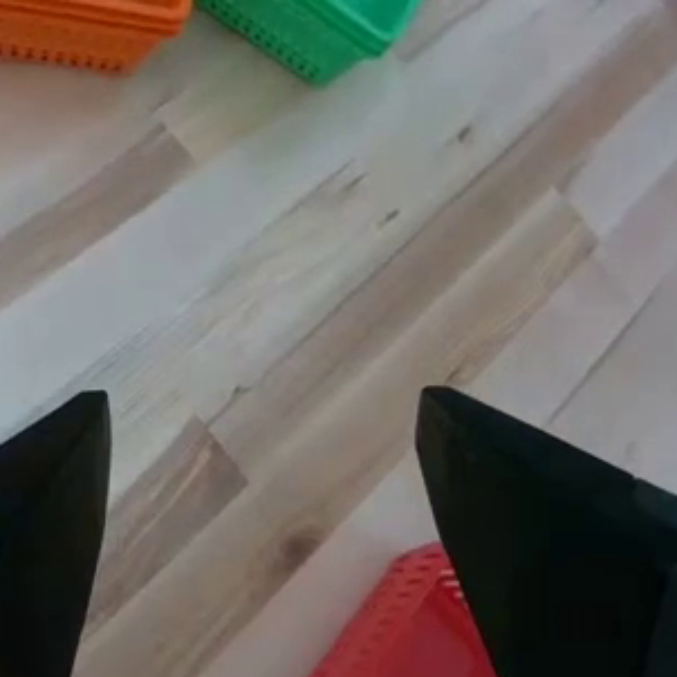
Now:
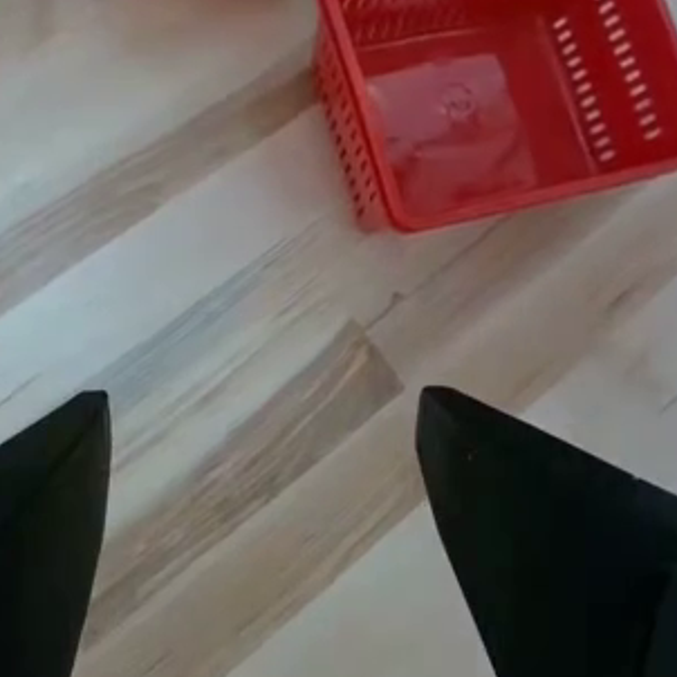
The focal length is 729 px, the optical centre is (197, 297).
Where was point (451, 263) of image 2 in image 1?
[289, 354]
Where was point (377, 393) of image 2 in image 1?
[221, 490]
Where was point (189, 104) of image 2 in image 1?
[21, 209]
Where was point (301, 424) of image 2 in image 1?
[145, 529]
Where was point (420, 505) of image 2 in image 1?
[269, 601]
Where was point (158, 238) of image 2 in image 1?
out of view
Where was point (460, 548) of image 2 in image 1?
on the gripper
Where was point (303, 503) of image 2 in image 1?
[150, 612]
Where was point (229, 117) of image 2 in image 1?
[63, 221]
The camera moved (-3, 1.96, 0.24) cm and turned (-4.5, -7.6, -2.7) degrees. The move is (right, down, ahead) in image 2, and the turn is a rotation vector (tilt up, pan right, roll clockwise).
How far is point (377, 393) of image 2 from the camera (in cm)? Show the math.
Same point in image 1: (221, 490)
Lens distortion: small
Corrected for the turn = (221, 490) rotated by (4.5, 7.6, 2.7) degrees = (310, 435)
Parallax in x = 310 - 377 = -67 px
Pixels from centre = 310 - 197 = 113 px
Depth = (focal length · move right - pixels from centre · move ahead) / parallax = (729 · (-3) - 113 · 0.24) / (-67) = (-2187 - 27.12) / (-67) = -2214.12 / (-67) = 33.0 cm
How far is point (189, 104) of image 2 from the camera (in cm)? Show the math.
Same point in image 1: (21, 209)
Lens distortion: small
Corrected for the turn = (21, 209) rotated by (4.5, 7.6, 2.7) degrees = (125, 147)
Parallax in x = 125 - 189 = -64 px
Pixels from centre = 125 - 197 = -72 px
Depth = (focal length · move right - pixels from centre · move ahead) / parallax = (729 · (-3) - (-72) · 0.24) / (-64) = (-2187 - (-17.28)) / (-64) = -2169.72 / (-64) = 33.9 cm
